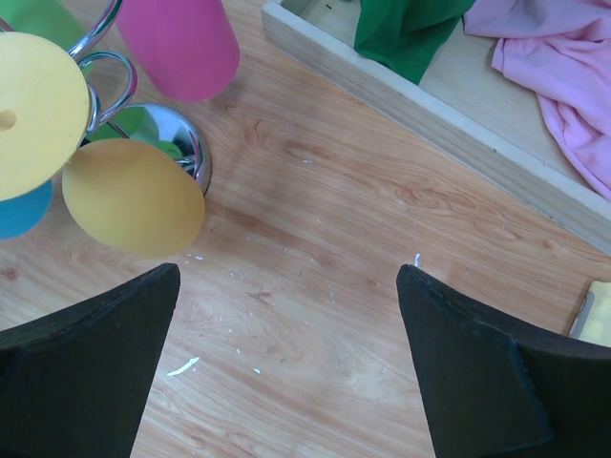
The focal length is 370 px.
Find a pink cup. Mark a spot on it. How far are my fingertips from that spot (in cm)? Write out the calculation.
Where the fingertips would meet: pixel (286, 275), depth ≈ 14.9 cm
Pink cup: pixel (183, 42), depth ≈ 25.6 cm
Ahead = object depth − fingertip depth = 25.6 − 14.9 = 10.7 cm
Right of the fingertips ≈ -7.6 cm
Down from the fingertips ≈ -14.8 cm
Total distance = √(ahead² + right² + down²) = √(10.7² + (-7.6)² + (-14.8)²) = 19.8 cm
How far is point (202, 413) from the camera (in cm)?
34.9
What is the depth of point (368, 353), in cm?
35.7
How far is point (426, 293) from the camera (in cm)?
11.9
